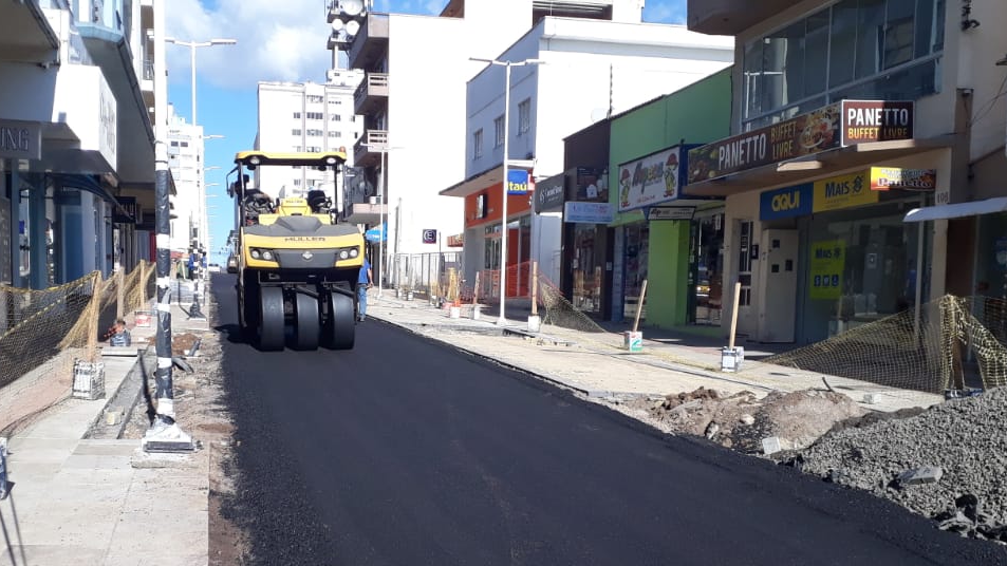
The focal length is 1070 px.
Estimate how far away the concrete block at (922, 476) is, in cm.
819.5
